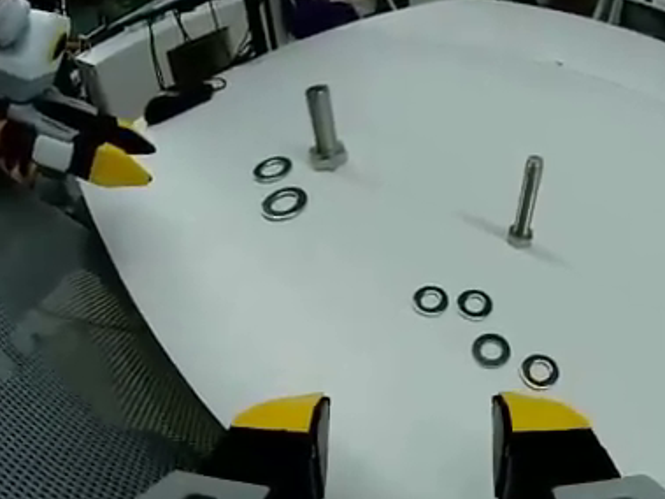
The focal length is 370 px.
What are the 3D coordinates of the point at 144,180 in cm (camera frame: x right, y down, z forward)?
(-14.6, -5.0, 25.4)

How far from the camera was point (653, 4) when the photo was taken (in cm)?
141.6

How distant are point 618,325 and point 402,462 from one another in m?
0.138

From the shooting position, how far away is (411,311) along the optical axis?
0.643ft

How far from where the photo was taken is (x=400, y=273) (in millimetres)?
216

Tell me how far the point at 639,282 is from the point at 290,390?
0.705 ft

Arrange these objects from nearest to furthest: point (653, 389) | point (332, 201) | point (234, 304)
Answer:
point (653, 389)
point (234, 304)
point (332, 201)

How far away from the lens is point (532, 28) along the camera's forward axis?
59.0 centimetres

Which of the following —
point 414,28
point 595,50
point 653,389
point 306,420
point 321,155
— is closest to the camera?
point 306,420

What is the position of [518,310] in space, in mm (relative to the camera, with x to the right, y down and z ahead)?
(100, 34, 181)

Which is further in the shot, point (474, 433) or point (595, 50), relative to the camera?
point (595, 50)

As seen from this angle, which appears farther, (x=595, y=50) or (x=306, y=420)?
(x=595, y=50)

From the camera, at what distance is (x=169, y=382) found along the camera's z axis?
191mm

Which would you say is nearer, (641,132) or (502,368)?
(502,368)

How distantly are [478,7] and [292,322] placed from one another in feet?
3.225

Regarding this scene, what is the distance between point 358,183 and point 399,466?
0.207 meters

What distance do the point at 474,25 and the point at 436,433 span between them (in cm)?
76.0

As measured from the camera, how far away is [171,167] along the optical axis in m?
0.372

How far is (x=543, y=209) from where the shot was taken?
0.230m

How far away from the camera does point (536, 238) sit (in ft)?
0.700

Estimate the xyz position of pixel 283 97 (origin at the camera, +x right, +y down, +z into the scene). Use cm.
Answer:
(-6.9, -19.4, 44.9)

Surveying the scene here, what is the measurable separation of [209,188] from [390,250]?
18.5cm

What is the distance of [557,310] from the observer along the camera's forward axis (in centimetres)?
17.5
